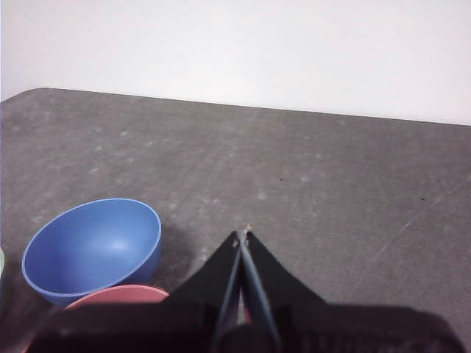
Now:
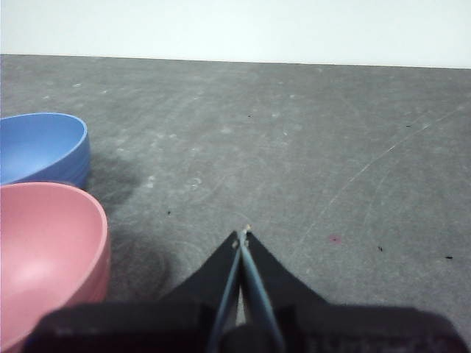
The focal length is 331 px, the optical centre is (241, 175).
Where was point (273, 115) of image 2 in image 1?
[302, 179]
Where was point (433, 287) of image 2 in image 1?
out of view
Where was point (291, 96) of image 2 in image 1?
[317, 156]
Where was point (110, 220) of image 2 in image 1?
hidden
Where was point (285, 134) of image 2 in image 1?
[314, 203]
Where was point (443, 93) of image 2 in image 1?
[455, 159]
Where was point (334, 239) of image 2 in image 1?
hidden
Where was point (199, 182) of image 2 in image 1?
hidden
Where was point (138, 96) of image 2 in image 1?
[180, 151]
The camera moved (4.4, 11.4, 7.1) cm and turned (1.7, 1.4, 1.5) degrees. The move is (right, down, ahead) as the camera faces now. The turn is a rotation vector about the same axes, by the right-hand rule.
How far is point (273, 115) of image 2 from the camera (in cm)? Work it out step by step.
In image 1: (302, 179)
Lens distortion: small
Without the rotation = (302, 179) rotated by (-1.7, -1.4, -1.5) degrees = (294, 187)
Shift in y = 187 - 115 = 72 px
Pixels from centre = 187 - 175 = 12 px
Depth = (focal length * move down - pixels from centre * move ahead) / shift = (331 * 11.4 - 12 * 7.1) / 72 = (3773.4 - 85.2) / 72 = 3688.2 / 72 = 51.2 cm
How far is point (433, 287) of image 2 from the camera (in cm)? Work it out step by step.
In image 1: out of view, so can't triangulate
Depth ~ 24.6 cm
